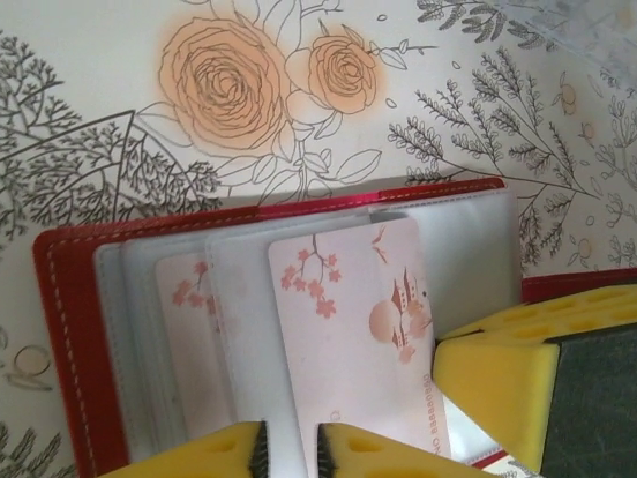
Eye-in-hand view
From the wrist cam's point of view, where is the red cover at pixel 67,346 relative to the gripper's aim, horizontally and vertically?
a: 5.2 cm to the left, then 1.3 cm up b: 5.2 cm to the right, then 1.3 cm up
a
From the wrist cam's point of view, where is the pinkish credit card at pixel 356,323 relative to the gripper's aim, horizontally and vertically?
1.9 cm to the right, then 0.3 cm up
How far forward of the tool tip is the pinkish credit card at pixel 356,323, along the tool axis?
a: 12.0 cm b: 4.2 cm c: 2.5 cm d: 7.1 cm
b
